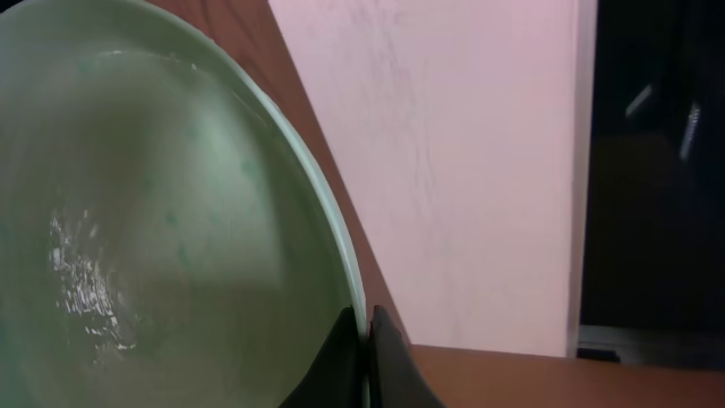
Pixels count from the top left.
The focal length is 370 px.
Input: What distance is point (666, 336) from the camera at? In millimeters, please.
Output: 789
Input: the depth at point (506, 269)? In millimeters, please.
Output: 690
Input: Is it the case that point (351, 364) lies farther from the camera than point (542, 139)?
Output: no
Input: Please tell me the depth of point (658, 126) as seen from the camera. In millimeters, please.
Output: 500
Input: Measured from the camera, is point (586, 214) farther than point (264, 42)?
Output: yes
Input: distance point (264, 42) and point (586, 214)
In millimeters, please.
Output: 556
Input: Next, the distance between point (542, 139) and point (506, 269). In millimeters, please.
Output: 285
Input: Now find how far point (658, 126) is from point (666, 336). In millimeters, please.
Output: 551
